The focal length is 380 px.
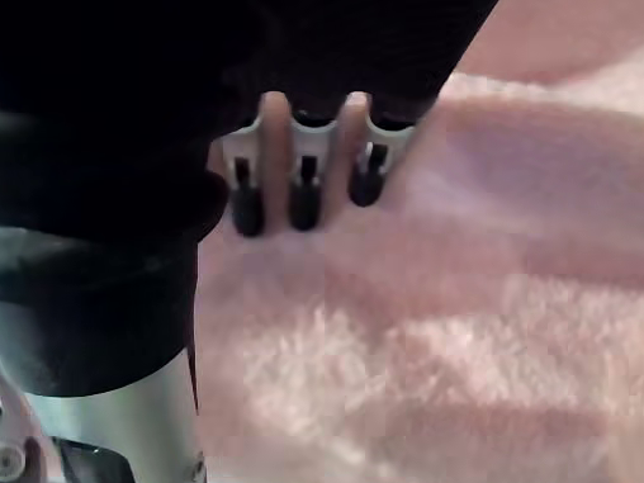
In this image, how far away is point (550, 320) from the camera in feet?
0.470

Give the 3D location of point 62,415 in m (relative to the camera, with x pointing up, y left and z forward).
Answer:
(-0.029, 0.044, 0.062)

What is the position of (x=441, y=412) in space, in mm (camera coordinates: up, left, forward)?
(-62, -44, 136)

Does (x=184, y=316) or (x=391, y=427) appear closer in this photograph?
(x=184, y=316)

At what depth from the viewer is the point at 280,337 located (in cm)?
14.0

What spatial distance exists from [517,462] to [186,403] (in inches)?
4.93

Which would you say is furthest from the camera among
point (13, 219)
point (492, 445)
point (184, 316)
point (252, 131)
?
point (492, 445)

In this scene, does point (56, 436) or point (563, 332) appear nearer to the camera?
point (56, 436)

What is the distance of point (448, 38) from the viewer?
0.067 metres

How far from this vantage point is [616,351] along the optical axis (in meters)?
0.140

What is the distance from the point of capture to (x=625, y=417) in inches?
5.43

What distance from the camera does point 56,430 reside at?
63 mm

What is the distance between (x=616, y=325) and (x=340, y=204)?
111mm

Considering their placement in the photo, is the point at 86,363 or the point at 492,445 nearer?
the point at 86,363

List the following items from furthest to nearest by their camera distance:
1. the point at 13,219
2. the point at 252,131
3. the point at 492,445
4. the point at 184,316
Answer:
the point at 492,445
the point at 252,131
the point at 184,316
the point at 13,219

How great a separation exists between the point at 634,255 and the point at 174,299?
0.160m

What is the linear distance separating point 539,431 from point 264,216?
127mm

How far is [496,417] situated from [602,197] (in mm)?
88

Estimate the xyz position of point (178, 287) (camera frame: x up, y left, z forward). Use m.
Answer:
(-0.008, 0.024, 0.063)

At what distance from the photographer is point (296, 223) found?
13.9 centimetres

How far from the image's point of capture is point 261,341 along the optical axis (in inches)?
5.53

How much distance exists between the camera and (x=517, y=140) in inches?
5.52

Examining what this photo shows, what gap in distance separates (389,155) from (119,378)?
0.315 ft
